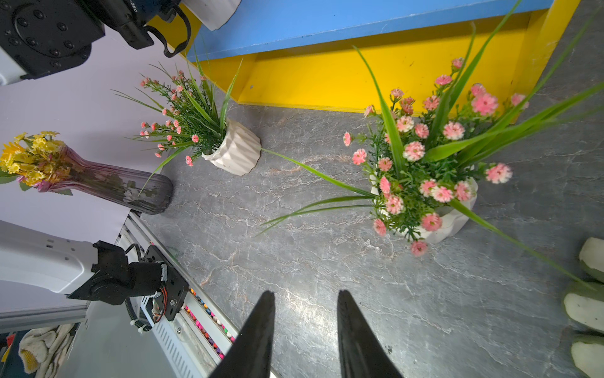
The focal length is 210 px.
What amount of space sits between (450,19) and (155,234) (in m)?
0.67

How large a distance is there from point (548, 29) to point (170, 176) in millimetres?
708

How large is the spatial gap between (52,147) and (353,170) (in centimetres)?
53.5

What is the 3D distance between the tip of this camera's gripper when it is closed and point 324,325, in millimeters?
215

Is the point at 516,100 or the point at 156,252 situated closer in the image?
the point at 516,100

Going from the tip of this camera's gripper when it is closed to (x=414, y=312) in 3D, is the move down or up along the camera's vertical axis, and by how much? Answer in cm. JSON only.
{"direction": "down", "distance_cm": 7.9}

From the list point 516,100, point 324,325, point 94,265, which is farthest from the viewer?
point 94,265

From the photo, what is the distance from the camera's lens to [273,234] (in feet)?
1.17

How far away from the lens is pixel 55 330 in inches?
23.91

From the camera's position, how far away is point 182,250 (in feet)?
1.54

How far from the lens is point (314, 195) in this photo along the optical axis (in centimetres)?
33.7

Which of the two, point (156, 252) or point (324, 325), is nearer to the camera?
point (324, 325)

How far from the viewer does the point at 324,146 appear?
35.4 cm

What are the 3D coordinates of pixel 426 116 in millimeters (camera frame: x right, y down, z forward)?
(86, -44, 148)

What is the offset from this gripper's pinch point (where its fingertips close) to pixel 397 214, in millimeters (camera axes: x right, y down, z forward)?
(56, -34, 33)

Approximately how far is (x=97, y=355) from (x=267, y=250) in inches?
21.86

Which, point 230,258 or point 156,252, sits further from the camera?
point 156,252

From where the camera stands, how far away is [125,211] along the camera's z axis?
25.66 inches

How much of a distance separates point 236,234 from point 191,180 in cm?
22.8

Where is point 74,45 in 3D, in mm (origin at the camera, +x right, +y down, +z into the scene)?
(-205, -115, 189)

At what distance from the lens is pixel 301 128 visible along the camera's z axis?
0.39 metres

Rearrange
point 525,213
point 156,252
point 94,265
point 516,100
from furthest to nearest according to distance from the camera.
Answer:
point 156,252 > point 94,265 > point 525,213 > point 516,100

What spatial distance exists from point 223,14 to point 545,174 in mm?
461

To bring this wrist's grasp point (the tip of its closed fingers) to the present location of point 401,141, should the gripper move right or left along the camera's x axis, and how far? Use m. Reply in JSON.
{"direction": "right", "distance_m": 0.069}

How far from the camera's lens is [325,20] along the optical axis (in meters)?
0.22

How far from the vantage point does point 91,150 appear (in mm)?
558

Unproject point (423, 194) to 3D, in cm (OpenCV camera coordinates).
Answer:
(7.6, 0.6, 13.5)
